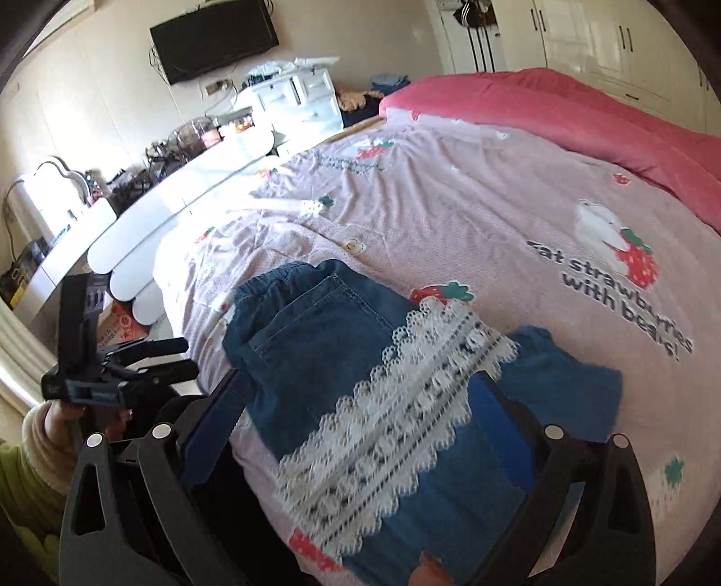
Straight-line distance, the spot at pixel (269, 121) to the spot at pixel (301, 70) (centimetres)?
~39.0 centimetres
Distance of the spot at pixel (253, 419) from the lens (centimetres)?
19.8 centimetres.
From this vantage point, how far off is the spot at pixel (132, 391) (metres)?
0.135 metres or so.
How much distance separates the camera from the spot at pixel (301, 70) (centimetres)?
Looks like 119.2 centimetres.
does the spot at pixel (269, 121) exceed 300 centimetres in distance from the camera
Nope
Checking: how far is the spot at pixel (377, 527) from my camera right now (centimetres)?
Its depth is about 13.2 centimetres.
